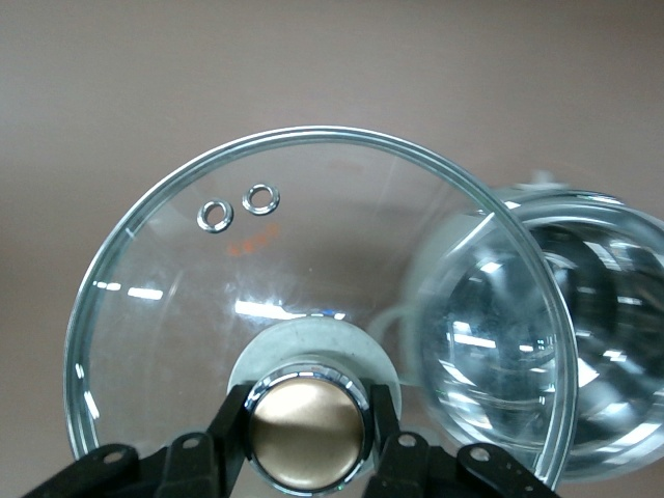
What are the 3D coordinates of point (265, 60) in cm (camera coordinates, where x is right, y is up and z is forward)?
(-7.7, 21.2, 44.1)

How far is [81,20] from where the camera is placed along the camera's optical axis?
0.456 metres

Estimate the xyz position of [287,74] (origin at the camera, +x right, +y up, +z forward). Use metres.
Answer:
(-0.052, 0.197, 0.440)

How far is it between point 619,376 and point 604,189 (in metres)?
0.194

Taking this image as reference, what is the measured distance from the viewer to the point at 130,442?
19.4 centimetres

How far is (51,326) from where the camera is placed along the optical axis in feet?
1.711

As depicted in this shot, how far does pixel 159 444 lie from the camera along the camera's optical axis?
0.195 metres

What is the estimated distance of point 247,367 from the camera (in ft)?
0.510

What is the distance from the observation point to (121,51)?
1.497 feet

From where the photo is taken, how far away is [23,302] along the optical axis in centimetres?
52.1

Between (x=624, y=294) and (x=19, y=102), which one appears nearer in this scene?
(x=624, y=294)

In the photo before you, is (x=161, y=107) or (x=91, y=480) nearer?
(x=91, y=480)

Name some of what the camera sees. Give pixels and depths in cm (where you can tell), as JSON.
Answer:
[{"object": "pot", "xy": [590, 342], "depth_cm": 36.3}, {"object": "lid", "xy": [310, 239]}]

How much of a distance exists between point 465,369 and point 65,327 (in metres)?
0.516

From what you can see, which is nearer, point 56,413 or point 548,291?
point 548,291

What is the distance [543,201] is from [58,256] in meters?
0.549

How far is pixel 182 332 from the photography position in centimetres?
19.6

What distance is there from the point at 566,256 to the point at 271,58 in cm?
36.0
